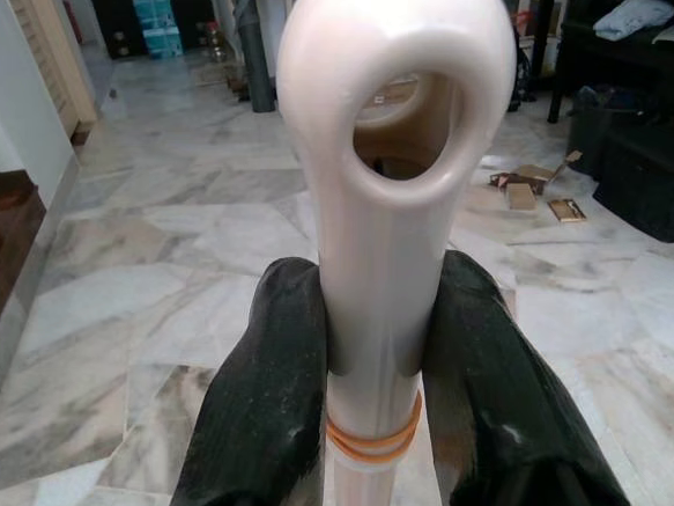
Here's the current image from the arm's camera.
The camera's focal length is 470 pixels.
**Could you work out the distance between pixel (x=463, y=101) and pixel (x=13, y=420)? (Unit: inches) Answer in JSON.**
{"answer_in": 49}

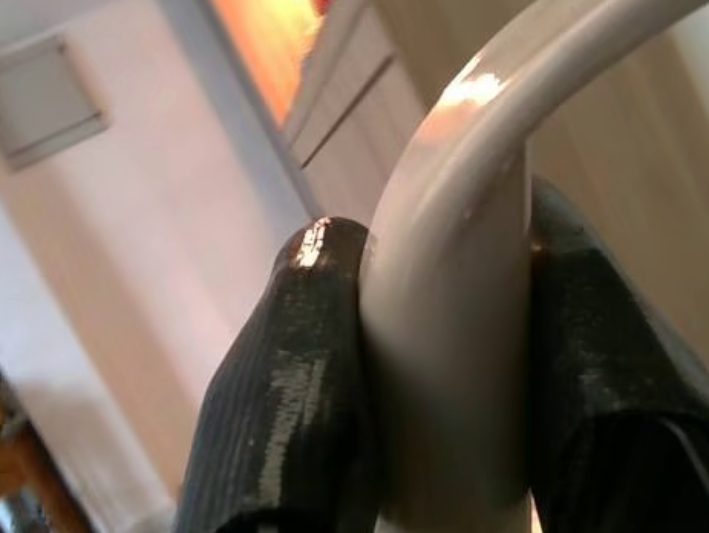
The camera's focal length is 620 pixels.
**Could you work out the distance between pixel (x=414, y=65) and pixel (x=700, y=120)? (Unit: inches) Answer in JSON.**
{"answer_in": 18}

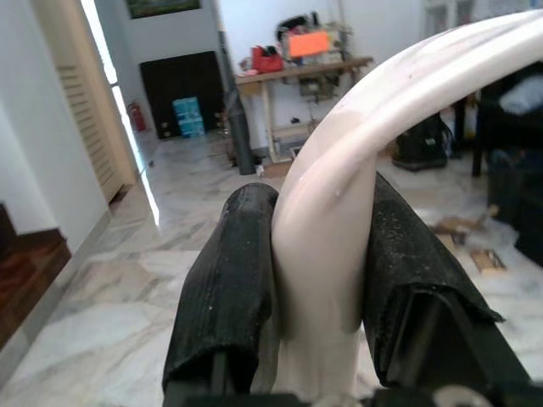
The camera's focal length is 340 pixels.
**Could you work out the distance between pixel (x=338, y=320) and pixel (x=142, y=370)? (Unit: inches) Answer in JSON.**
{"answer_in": 45}

